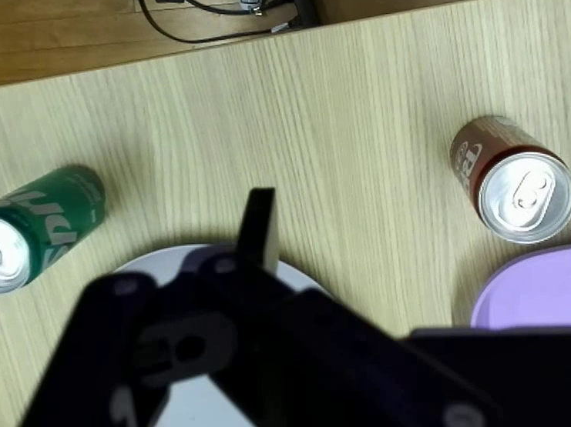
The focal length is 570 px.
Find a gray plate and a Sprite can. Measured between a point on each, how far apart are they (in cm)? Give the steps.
Gray plate: pixel (194, 404), depth ≈ 48.3 cm
Sprite can: pixel (29, 231), depth ≈ 35.7 cm
Difference in the image plane ≈ 18.2 cm
Depth difference = 48.3 - 35.7 = 12.6 cm
Total distance = √(difference in the image plane² + depth difference²) = √(18.2² + 12.6²) = 22.1 cm
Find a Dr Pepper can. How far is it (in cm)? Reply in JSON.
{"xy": [507, 181], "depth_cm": 32.3}
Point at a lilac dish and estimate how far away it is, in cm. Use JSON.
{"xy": [545, 297], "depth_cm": 44.0}
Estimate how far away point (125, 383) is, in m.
0.086
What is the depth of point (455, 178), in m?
0.431
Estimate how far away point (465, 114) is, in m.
0.417
